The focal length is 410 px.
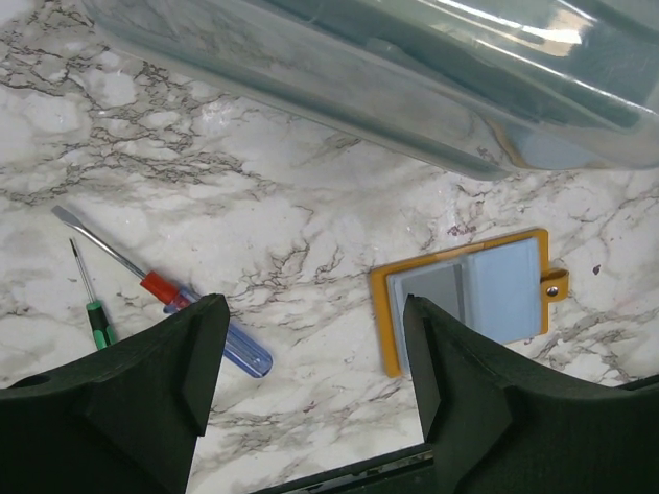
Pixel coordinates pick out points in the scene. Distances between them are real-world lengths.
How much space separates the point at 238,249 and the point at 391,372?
0.565 feet

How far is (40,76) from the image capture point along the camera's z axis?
0.263 m

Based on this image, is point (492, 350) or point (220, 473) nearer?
point (492, 350)

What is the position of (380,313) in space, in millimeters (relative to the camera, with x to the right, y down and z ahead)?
(43, 56, 343)

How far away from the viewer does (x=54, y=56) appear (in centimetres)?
26.1

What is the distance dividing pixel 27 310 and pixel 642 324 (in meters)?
0.548

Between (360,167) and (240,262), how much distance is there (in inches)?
4.63

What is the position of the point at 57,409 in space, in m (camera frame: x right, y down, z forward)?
(-0.040, 0.024, 0.059)

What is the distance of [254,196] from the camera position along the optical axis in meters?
0.305

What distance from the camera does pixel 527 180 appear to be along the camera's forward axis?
1.109ft

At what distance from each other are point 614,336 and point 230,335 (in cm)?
37.2

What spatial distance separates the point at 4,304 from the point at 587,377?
52.2 cm

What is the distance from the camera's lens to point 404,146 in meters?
0.193

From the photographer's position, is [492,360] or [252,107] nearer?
[492,360]

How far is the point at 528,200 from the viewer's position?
343mm

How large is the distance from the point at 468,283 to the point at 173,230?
24.0cm

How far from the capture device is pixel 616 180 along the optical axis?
0.351 metres

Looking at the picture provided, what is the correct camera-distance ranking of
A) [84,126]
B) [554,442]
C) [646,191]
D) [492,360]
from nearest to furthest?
[554,442]
[492,360]
[84,126]
[646,191]

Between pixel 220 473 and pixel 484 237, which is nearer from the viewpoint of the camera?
pixel 484 237

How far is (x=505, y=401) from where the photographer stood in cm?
6.5

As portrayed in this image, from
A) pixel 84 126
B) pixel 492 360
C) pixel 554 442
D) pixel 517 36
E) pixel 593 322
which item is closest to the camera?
pixel 554 442

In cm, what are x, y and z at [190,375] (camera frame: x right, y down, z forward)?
(-3.8, 3.5, 11.2)

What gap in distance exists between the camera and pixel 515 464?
0.207ft
